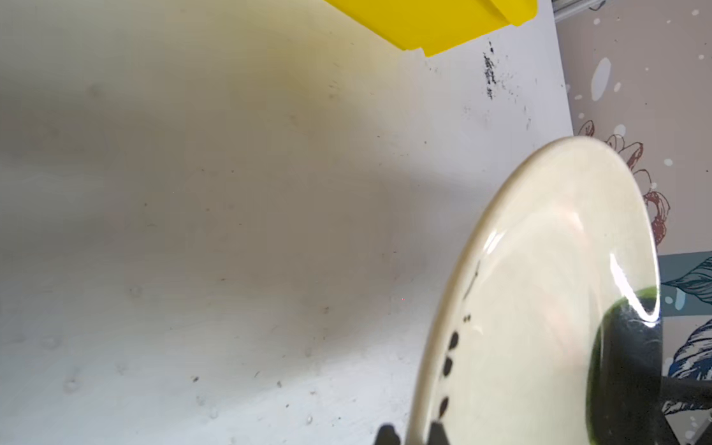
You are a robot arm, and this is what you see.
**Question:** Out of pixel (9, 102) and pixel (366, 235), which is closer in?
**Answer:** The nearer one is pixel (9, 102).

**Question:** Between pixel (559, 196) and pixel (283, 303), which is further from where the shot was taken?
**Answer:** The farther one is pixel (283, 303).

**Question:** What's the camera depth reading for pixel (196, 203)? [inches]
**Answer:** Pixel (196, 203) sits about 7.4 inches away.

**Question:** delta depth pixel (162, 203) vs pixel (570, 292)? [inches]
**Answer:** About 1.2 inches further away.

